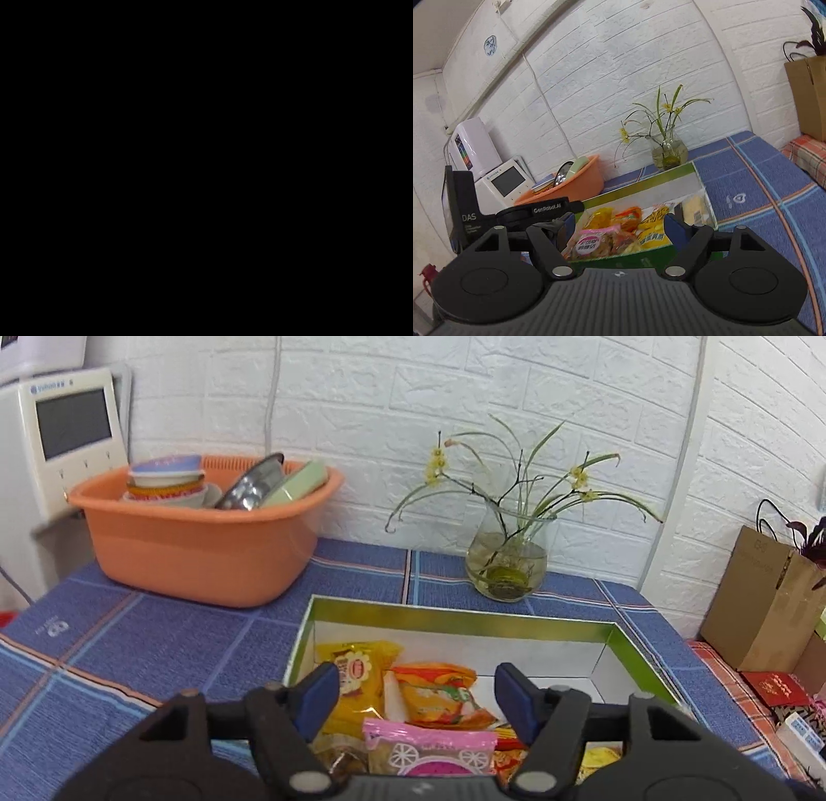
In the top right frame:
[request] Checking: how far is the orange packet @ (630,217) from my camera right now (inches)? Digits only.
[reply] 14.8
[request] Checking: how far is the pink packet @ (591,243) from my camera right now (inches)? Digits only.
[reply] 10.8
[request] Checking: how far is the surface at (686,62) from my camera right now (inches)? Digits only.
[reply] 20.0
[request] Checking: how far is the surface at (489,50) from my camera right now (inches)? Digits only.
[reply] 25.9
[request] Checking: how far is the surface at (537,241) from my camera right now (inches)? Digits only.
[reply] 2.9
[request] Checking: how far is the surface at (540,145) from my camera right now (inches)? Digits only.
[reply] 31.1
